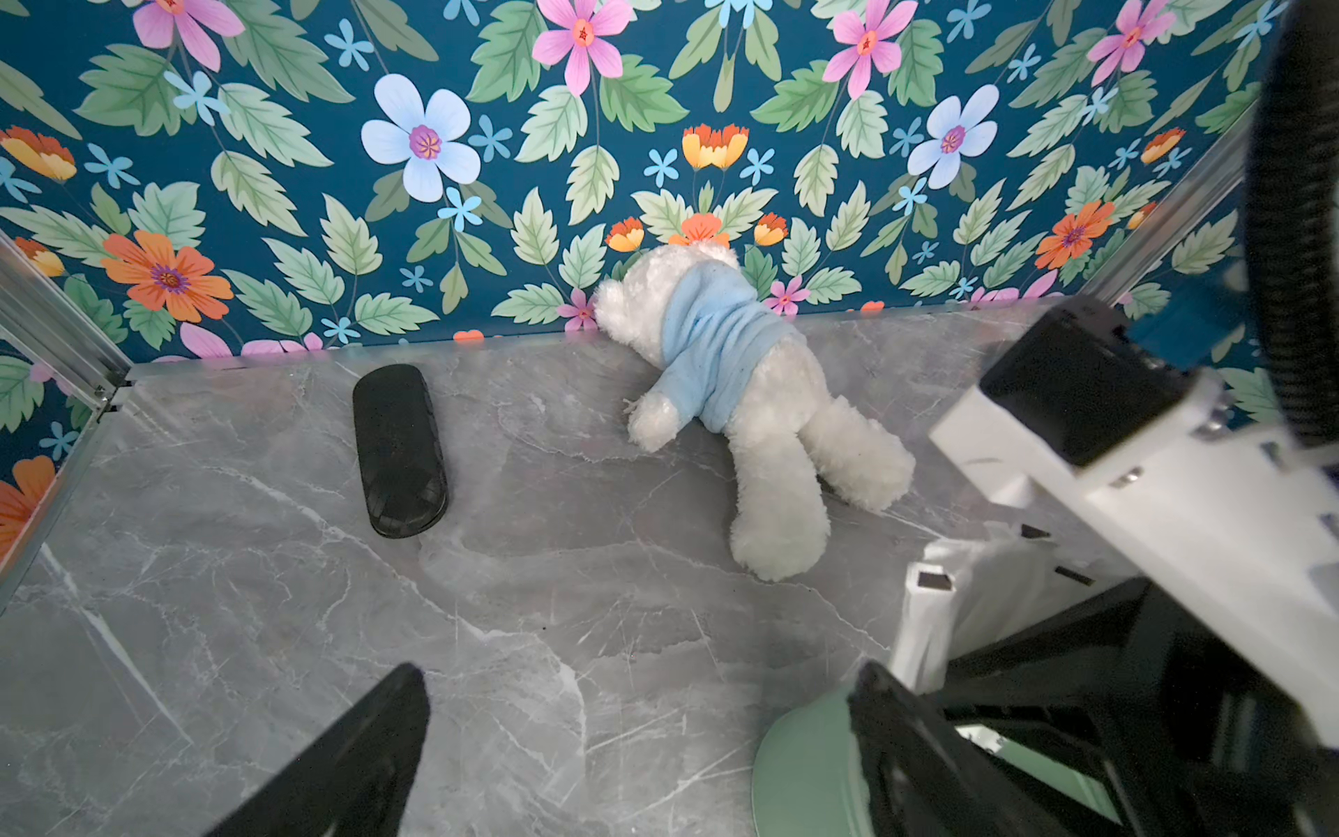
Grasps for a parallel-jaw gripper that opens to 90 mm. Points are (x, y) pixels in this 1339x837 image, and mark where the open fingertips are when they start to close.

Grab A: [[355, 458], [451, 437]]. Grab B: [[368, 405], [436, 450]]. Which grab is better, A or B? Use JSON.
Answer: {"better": "A", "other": "too_narrow"}

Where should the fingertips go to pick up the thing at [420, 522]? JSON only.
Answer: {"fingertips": [[353, 468], [454, 439]]}

